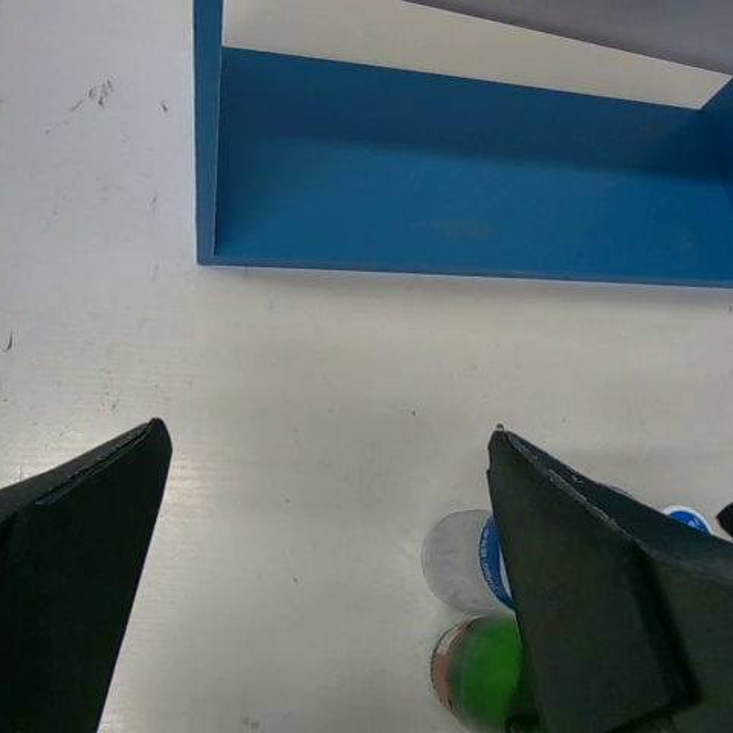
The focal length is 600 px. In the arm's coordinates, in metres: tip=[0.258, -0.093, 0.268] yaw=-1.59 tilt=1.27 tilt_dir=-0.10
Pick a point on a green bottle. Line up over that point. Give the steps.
Green bottle: pixel (480, 675)
Where the gripper would land: (240, 540)
Gap right in the picture ≈ 0.125 m
Gap up in the picture ≈ -0.073 m
Picture right, in the arm's axes = (cos(yaw), sin(yaw)) = (cos(-1.59), sin(-1.59)) = (-0.019, -1.000)
Picture up, in the arm's axes = (-sin(yaw), cos(yaw)) = (1.000, -0.019)
Move = gap right × picture right + gap up × picture up = 0.125 × (-0.019, -1.000) + (-0.073) × (1.000, -0.019) = (-0.075, -0.124) m
Goal = tip + move = (0.258, -0.093) + (-0.075, -0.124) = (0.183, -0.217) m
Length of the move = √((-0.075)² + (-0.124)²) = 0.145 m
Already lined up (within 0.02 m)? 0.145 ≥ 0.02, so no
